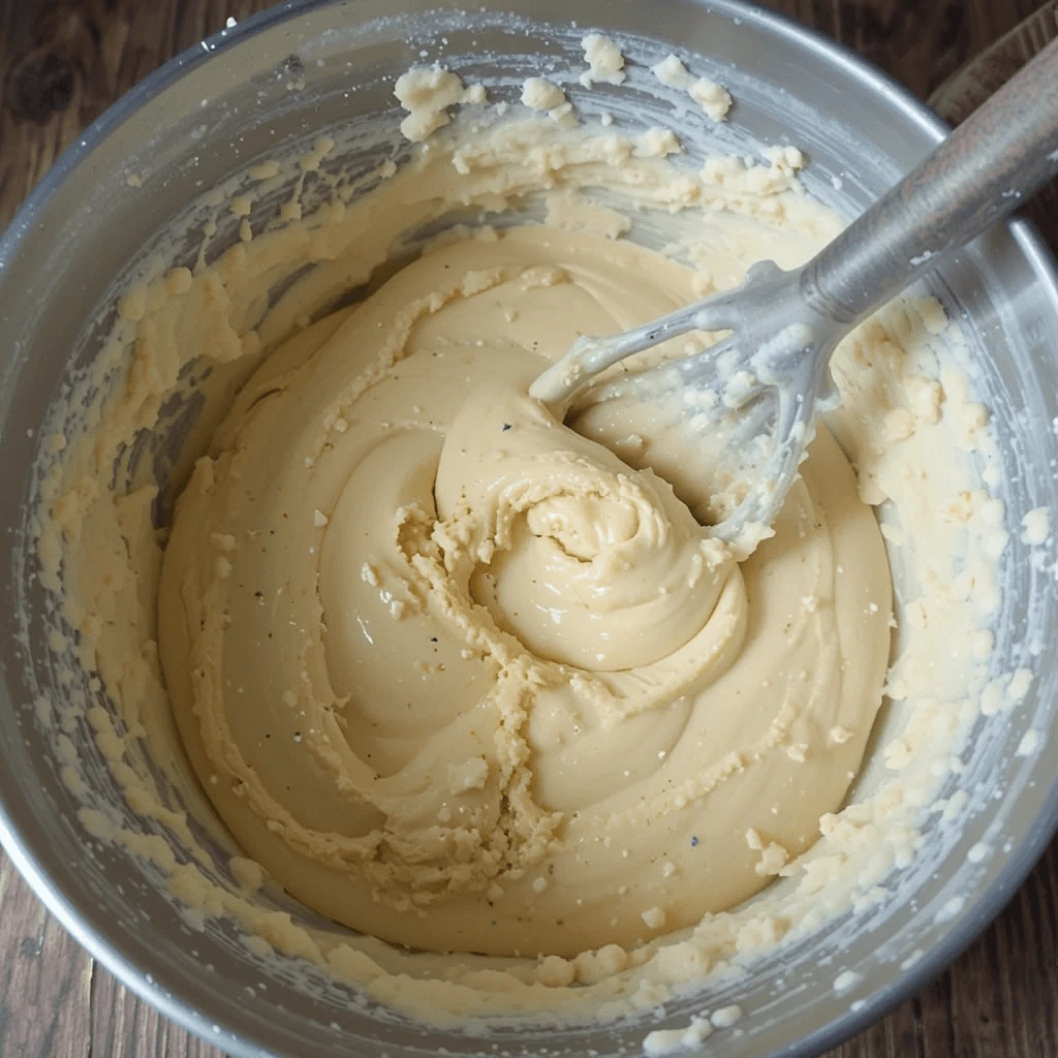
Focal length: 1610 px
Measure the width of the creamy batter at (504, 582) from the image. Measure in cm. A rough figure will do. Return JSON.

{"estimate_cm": 21}

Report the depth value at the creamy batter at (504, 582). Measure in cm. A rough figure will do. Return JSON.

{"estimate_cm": 37}

